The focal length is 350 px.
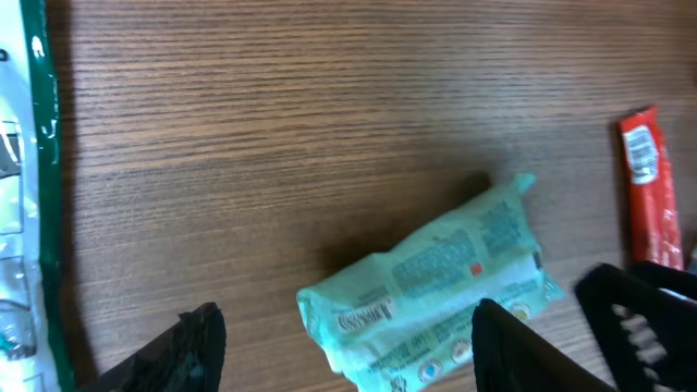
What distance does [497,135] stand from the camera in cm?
18.5

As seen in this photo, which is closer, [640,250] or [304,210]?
[304,210]

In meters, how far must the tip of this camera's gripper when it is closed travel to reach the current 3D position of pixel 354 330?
0.07

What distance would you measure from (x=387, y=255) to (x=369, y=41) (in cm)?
9.6

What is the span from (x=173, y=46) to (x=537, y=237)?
211 mm

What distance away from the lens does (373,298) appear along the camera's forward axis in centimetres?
15.8

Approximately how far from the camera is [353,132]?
163 mm

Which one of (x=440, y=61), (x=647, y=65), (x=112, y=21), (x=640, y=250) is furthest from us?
(x=640, y=250)

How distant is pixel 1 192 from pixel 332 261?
129 millimetres

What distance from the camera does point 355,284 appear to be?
0.517 feet

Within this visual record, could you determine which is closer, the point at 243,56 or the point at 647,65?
the point at 243,56

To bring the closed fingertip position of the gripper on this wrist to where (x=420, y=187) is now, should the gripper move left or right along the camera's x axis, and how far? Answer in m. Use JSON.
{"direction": "right", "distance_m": 0.037}

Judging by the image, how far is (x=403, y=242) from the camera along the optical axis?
0.17m

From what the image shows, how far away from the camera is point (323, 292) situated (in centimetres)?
15.5

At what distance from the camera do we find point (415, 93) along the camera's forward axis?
0.548ft

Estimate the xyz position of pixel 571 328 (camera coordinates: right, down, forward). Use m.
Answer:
(0.149, 0.088, 0.236)

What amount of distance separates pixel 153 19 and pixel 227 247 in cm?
9.6

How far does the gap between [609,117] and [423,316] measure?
0.16 metres

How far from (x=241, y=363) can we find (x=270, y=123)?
118 mm

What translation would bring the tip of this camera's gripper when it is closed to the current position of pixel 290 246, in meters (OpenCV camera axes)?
(-0.028, -0.010, 0.073)

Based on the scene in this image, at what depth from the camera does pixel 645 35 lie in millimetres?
196

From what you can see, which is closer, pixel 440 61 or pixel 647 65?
pixel 440 61

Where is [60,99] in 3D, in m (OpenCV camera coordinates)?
(-0.107, -0.036, 0.129)

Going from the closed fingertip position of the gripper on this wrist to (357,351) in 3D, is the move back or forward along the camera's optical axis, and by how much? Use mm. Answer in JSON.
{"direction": "forward", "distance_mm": 71}

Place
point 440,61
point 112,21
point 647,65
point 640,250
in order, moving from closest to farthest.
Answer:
1. point 112,21
2. point 440,61
3. point 647,65
4. point 640,250

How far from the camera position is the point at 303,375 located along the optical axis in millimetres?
187

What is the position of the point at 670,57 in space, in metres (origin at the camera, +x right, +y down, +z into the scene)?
(0.187, -0.082, 0.204)
